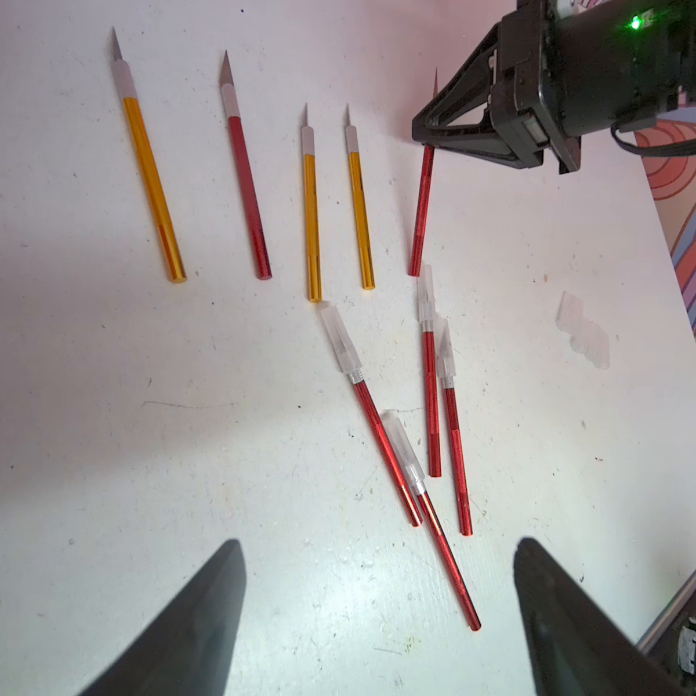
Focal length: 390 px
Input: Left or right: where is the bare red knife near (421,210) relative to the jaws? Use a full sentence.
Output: The side of the gripper that the bare red knife near (421,210) is on is the right.
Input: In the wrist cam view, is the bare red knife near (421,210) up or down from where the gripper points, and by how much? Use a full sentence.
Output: The TCP, moving up or down in the tool frame to center on the bare red knife near (421,210), needs to go 1.5 inches up.
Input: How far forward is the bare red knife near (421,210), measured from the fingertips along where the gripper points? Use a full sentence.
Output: Depth-wise, along the approach, the bare red knife near (421,210) lies in front of the fingers by 9.8 inches.
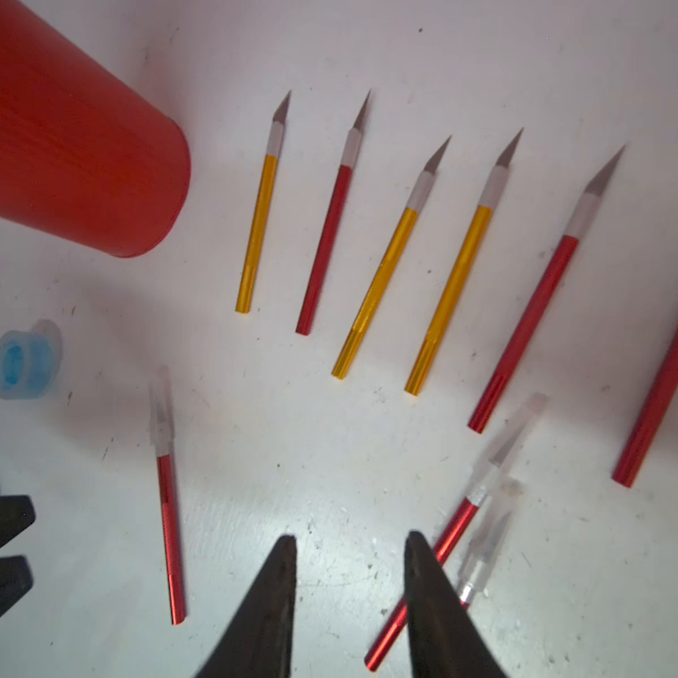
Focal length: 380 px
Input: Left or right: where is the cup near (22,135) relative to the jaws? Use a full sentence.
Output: The side of the gripper that the cup near (22,135) is on is the left.
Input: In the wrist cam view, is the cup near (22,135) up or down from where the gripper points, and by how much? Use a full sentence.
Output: The TCP, moving up or down in the tool frame to center on the cup near (22,135), needs to go 3.5 inches up.
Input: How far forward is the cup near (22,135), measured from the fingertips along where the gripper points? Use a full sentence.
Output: Depth-wise, along the approach, the cup near (22,135) lies in front of the fingers by 5.5 inches.
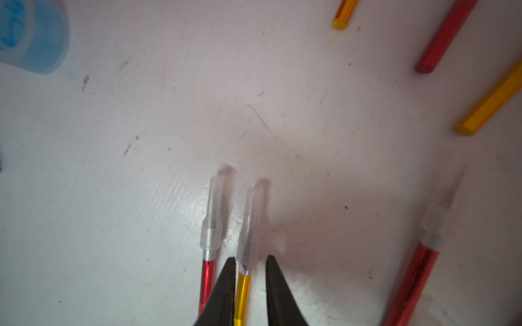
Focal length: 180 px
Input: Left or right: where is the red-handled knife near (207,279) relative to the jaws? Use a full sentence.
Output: The side of the gripper that the red-handled knife near (207,279) is on is the left.
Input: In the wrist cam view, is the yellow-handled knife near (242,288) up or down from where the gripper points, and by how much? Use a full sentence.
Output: The TCP, moving up or down in the tool frame to center on the yellow-handled knife near (242,288), needs to go 1.0 inches down.
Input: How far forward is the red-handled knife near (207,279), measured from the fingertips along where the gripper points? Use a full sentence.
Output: Depth-wise, along the approach, the red-handled knife near (207,279) lies in front of the fingers by 0.3 inches.
